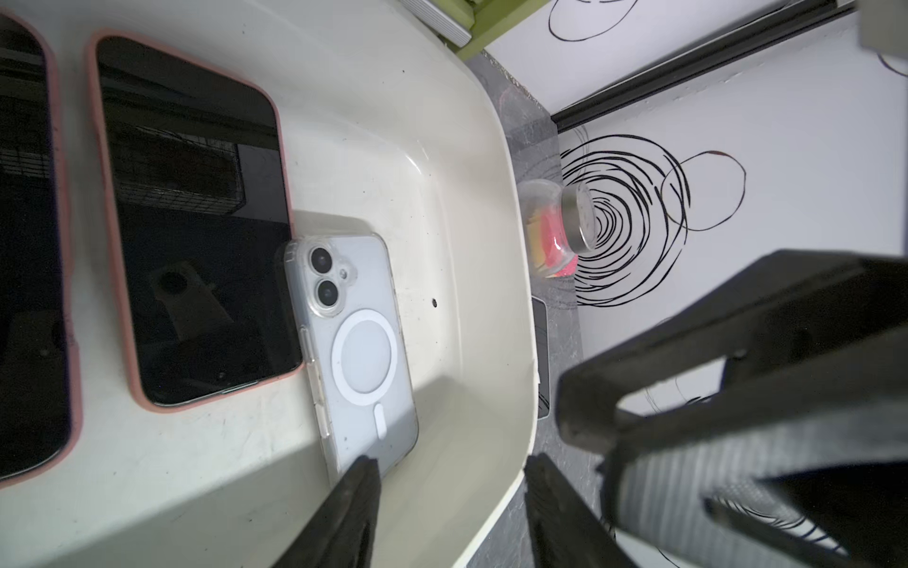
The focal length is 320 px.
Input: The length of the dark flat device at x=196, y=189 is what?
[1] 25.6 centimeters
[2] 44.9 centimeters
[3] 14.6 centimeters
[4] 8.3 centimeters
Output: 3
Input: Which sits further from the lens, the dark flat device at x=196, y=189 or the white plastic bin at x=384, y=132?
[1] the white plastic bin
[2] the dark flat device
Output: 1
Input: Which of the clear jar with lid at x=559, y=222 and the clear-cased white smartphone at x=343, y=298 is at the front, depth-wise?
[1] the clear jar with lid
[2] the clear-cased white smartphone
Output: 2
